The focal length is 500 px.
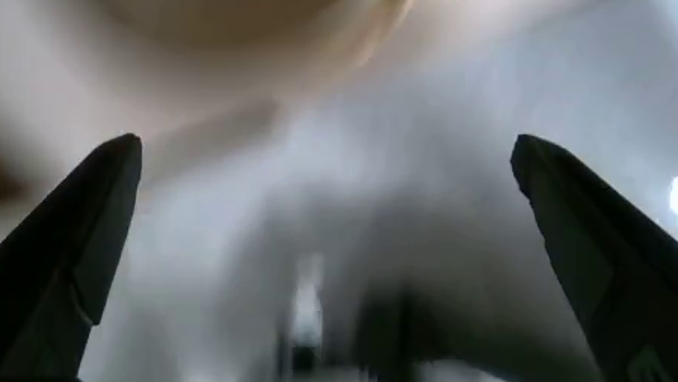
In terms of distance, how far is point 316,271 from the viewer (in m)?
0.743

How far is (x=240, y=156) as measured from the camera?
722mm

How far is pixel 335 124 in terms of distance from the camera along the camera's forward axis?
659 mm

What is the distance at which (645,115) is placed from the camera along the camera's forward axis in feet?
1.811

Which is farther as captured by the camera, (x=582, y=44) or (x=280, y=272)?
(x=280, y=272)

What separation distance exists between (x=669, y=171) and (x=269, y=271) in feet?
1.727

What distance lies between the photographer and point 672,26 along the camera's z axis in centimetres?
51.7

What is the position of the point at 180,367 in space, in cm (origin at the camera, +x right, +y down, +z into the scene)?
(-28.6, 31.7, 88.4)

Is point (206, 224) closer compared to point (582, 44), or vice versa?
point (582, 44)

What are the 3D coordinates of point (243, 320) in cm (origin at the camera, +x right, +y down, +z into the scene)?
(-15.8, 21.3, 81.9)

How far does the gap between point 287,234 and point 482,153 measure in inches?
11.77

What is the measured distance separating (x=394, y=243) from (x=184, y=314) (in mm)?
406

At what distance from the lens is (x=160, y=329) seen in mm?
861

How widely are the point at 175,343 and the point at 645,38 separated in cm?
82.5

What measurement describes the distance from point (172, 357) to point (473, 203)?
589 mm

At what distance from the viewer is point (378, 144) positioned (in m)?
0.651

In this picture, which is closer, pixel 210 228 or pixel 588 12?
pixel 588 12

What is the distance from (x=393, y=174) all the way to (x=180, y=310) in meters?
0.459

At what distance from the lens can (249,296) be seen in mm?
798

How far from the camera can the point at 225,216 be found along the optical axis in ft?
2.491

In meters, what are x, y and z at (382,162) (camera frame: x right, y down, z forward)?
(0.056, -0.038, 0.658)
